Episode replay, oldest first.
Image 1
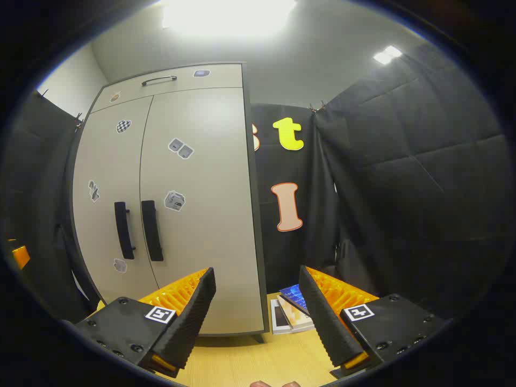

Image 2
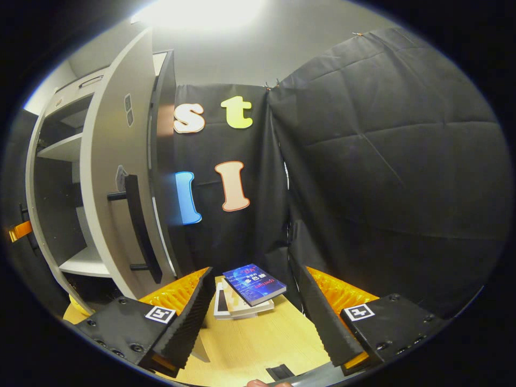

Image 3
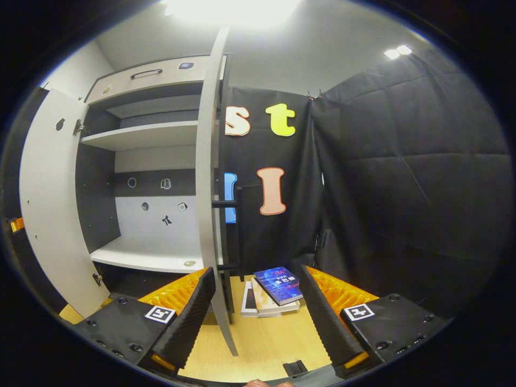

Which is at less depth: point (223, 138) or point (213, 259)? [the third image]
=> point (213, 259)
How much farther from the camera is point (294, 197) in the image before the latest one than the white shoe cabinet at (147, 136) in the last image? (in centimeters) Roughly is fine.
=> 57 centimetres
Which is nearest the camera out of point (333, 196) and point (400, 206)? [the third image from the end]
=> point (400, 206)
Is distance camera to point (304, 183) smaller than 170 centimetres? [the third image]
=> yes
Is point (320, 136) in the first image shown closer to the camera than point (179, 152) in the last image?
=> no
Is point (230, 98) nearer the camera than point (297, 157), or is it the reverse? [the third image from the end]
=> point (230, 98)
